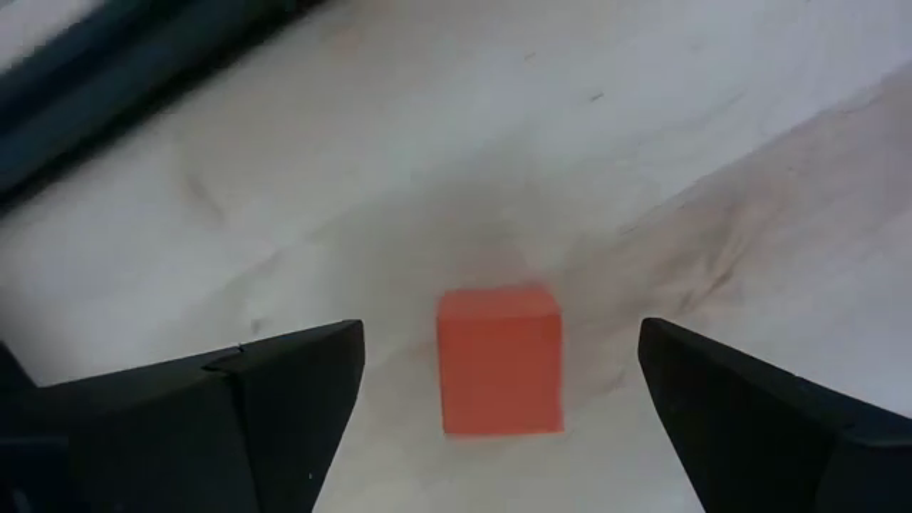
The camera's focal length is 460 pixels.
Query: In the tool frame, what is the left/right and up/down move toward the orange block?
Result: 0.1 cm left / 0.4 cm up
